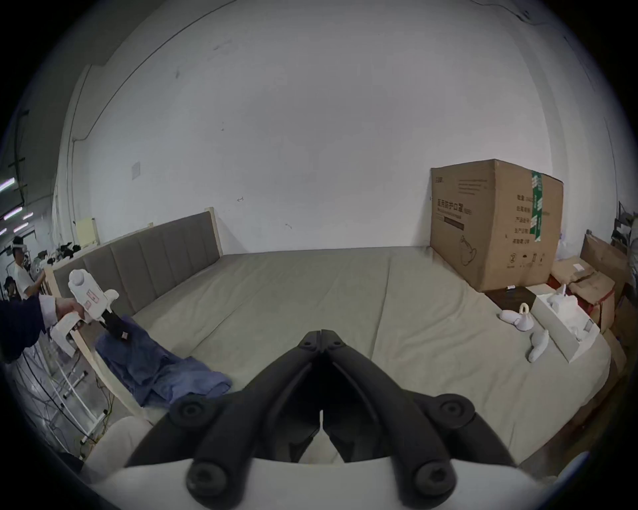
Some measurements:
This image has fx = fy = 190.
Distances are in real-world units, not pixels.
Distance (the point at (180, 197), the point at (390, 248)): 168 centimetres
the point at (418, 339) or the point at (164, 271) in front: the point at (418, 339)
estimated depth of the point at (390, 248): 112 centimetres
